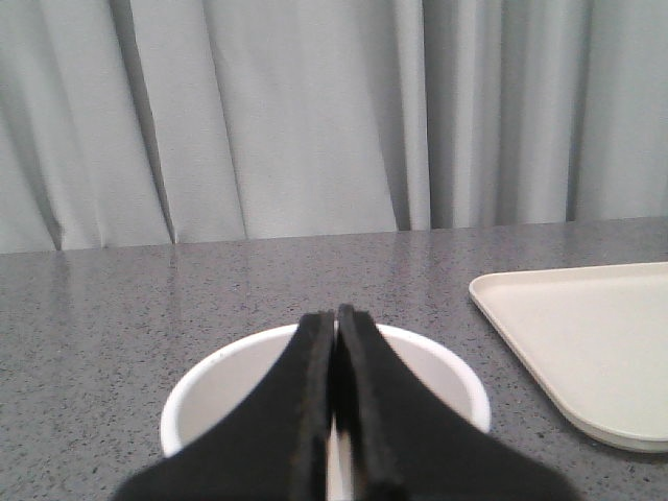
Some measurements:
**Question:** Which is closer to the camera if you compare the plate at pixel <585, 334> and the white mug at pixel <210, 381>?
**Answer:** the white mug

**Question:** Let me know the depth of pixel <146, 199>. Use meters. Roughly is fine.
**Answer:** 0.61 meters

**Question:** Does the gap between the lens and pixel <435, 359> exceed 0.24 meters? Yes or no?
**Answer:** no

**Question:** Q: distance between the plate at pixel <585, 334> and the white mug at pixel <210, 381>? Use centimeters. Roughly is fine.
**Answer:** 28 centimeters

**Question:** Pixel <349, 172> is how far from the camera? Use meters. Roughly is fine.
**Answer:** 0.62 meters

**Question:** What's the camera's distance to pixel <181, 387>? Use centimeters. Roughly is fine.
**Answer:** 16 centimeters

